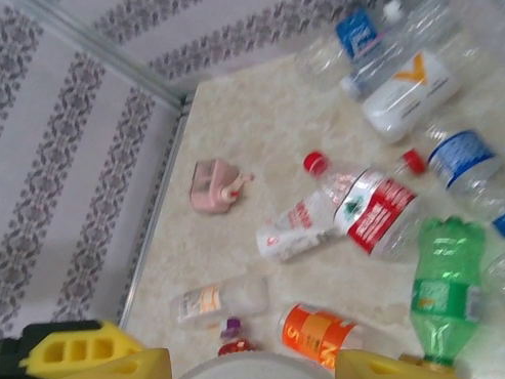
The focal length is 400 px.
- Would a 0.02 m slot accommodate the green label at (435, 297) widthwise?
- No
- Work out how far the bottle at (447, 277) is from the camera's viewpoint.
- 38.0 cm
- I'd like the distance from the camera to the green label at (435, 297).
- 37.7 cm
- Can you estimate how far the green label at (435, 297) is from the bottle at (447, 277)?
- 2.3 cm
